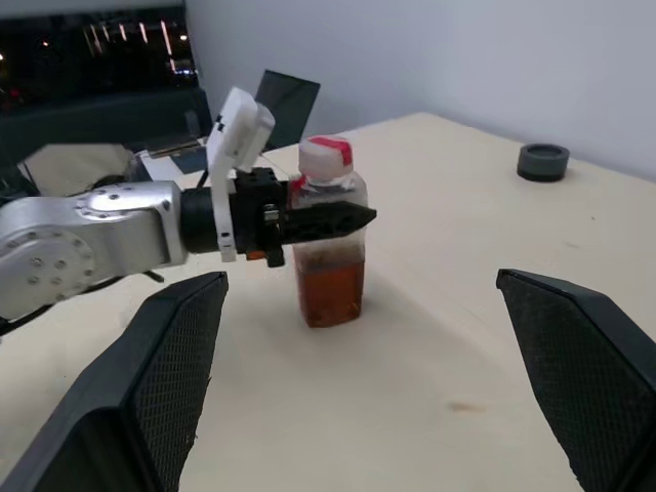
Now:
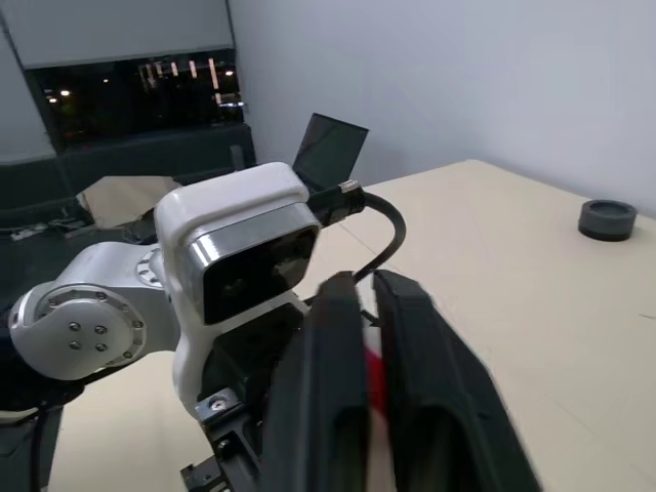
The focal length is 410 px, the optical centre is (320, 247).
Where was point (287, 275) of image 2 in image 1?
moved
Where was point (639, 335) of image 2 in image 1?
[562, 261]
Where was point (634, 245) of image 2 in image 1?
[567, 185]
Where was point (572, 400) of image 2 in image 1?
[498, 318]
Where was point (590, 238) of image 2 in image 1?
[527, 180]
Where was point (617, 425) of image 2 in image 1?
hidden
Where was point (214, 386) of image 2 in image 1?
moved
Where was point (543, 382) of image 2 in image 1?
[473, 305]
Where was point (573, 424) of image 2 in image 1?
[497, 339]
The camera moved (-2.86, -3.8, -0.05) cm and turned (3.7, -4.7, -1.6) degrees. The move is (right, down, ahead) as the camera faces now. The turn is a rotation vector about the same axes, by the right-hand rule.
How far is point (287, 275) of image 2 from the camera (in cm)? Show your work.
Same point in image 1: it moved, so can't triangulate
Depth ≈ 13.5 cm
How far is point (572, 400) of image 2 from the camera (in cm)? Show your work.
Same point in image 1: (498, 318)
Lens distortion: small
Without the rotation = (498, 318) rotated by (-3.7, 4.7, 1.6) degrees = (540, 355)
Disparity in y = 355 − 400 = -45 px
Pixels from centre = 355 − 247 = 108 px
Depth = (focal length × move down − pixels from centre × move ahead) ÷ disparity = (410 × (-3.8) − 108 × (-0.05)) ÷ (-45) = (-1558 − (-5.4)) ÷ (-45) = -1552.6 ÷ (-45) = 34.5 cm
